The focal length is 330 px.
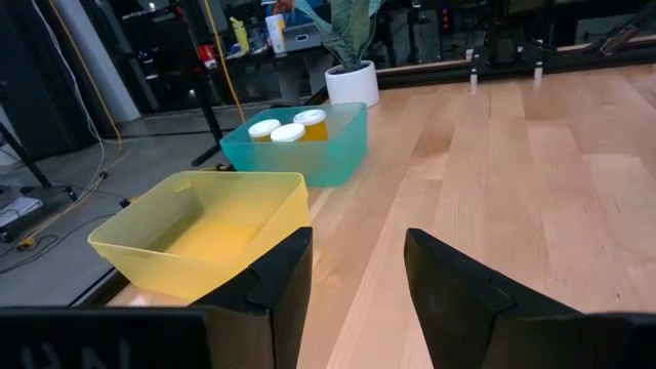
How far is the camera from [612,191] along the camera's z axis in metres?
0.304

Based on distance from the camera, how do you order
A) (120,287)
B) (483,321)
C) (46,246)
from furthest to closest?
(46,246)
(120,287)
(483,321)

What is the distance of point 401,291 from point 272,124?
0.981 ft

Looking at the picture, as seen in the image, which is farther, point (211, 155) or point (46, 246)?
point (211, 155)

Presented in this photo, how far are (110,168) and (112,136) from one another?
1.041 meters

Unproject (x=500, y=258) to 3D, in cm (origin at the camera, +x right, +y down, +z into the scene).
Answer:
(13.7, 5.8, 26.6)

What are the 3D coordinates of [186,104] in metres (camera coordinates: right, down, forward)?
(-1.732, -0.998, 3.943)

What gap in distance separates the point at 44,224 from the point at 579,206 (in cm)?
315.7

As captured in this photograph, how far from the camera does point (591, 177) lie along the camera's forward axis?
32.8cm

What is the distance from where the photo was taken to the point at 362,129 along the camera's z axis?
44.3cm

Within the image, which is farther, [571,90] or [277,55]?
[277,55]

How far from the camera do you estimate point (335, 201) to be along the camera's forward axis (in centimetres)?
39.0

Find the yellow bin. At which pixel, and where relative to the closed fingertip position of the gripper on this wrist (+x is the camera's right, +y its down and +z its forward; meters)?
(200, 231), offset (-0.167, 0.033, 0.288)

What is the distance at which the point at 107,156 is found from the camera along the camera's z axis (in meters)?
3.441

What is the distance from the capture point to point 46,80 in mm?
3289

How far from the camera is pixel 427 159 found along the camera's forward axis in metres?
0.426

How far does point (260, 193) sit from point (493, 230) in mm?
230

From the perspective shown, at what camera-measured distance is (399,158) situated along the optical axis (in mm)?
445
